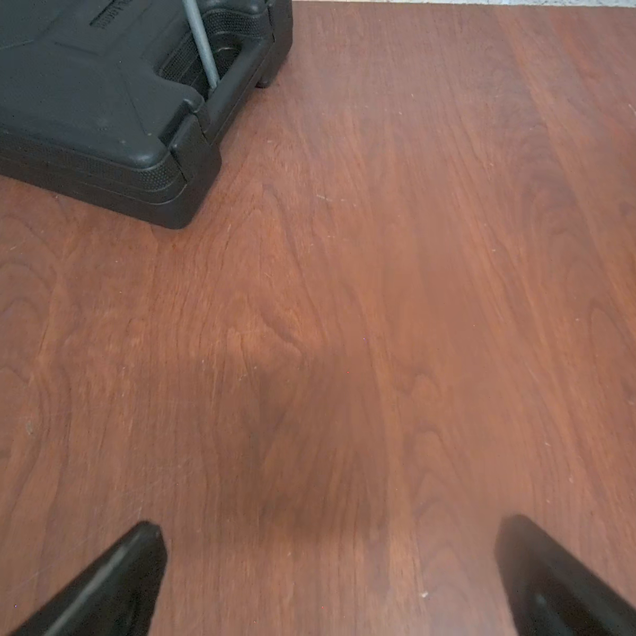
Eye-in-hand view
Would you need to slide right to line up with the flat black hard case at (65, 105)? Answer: No.
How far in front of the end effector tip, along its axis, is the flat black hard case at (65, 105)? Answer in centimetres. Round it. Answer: Something like 19 cm.
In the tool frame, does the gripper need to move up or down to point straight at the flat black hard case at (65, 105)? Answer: Go up.
